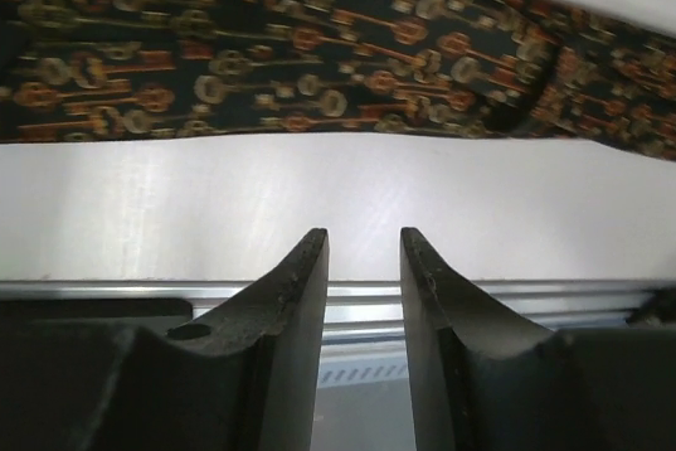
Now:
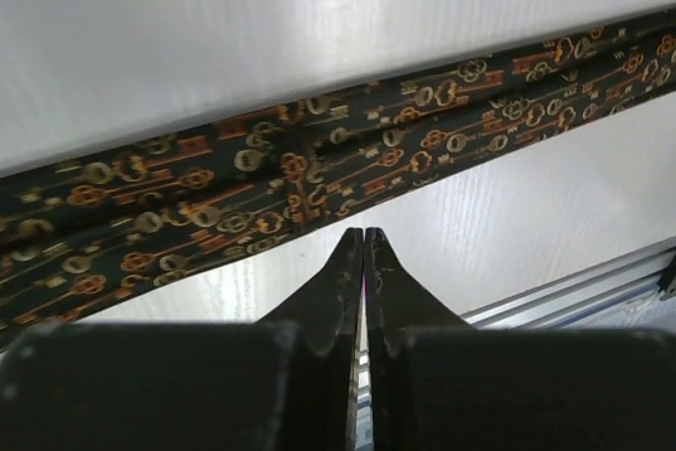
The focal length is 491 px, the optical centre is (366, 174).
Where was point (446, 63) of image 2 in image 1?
[650, 31]
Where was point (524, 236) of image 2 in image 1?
[583, 225]
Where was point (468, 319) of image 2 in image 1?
[498, 288]
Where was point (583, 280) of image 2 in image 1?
[587, 291]
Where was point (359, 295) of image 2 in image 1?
on the gripper
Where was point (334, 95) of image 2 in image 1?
[582, 12]
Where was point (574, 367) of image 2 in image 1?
on the gripper
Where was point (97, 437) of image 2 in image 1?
on the gripper
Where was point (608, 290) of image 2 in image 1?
[594, 310]
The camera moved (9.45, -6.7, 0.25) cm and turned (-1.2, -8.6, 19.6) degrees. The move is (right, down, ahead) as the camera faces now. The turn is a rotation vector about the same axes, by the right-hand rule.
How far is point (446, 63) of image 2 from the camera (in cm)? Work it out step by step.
Match in image 1: (650, 31)
Lens distortion: small
Corrected for the turn = (650, 31) rotated by (1.2, 8.6, -19.6) degrees = (683, -105)
Parallax in x = 683 - 446 = 237 px
Pixels from centre = 683 - 366 = 317 px
Depth = (focal length * move right - pixels from centre * move ahead) / parallax = (491 * 9.45 - 317 * 0.25) / 237 = (4639.95 - 79.25) / 237 = 4560.7 / 237 = 19.2 cm
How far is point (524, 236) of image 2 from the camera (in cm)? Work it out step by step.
Match in image 1: (583, 225)
Lens distortion: small
Corrected for the turn = (583, 225) rotated by (1.2, 8.6, -19.6) degrees = (680, 123)
Parallax in x = 680 - 524 = 156 px
Pixels from centre = 680 - 366 = 314 px
Depth = (focal length * move right - pixels from centre * move ahead) / parallax = (491 * 9.45 - 314 * 0.25) / 156 = (4639.95 - 78.5) / 156 = 4561.45 / 156 = 29.2 cm
